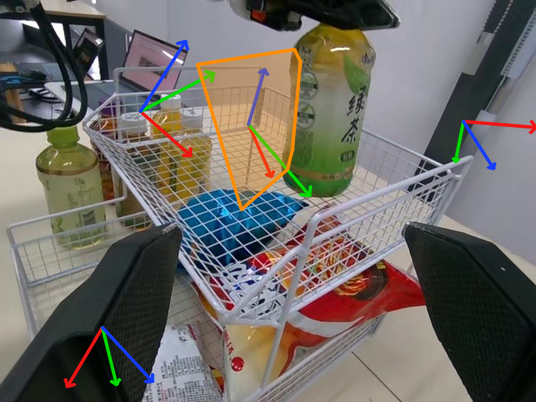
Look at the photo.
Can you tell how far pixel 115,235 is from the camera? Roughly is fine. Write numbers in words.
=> forty-three centimetres
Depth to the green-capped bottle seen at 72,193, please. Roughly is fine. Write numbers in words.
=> thirty-six centimetres
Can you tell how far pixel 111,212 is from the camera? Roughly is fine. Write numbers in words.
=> forty-six centimetres
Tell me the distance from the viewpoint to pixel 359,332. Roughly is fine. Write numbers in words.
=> thirty-three centimetres
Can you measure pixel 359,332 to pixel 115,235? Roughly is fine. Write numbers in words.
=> thirty-two centimetres
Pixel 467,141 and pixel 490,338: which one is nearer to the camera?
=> pixel 490,338
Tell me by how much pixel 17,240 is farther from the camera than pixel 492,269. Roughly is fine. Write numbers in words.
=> thirty-two centimetres
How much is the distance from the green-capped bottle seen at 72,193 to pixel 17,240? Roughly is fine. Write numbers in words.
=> eleven centimetres
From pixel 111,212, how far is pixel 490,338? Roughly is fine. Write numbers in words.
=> forty-seven centimetres
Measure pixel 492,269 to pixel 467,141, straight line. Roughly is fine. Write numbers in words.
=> seventy-five centimetres
